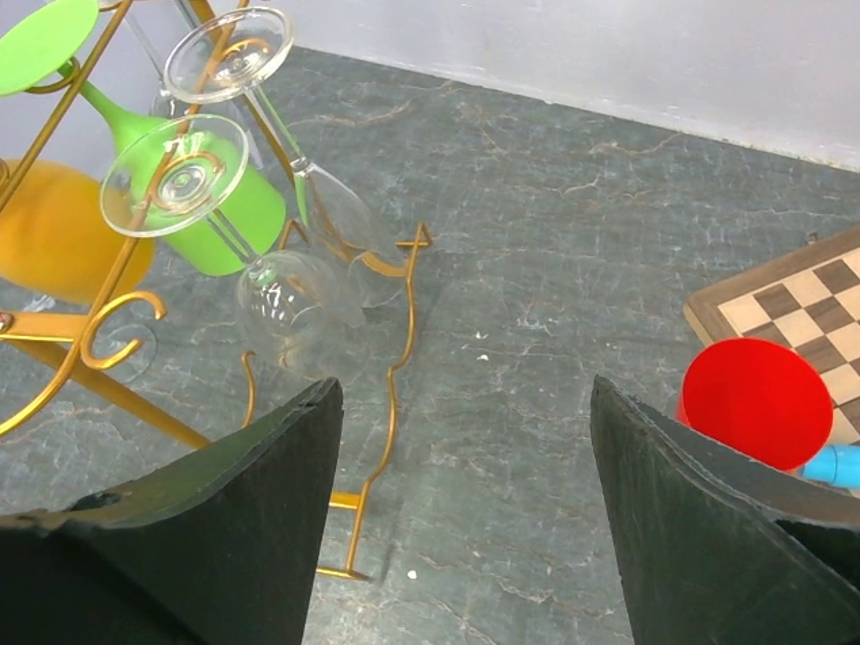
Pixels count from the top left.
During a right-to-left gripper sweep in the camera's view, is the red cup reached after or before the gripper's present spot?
before
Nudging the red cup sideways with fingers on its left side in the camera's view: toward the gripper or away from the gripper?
away from the gripper
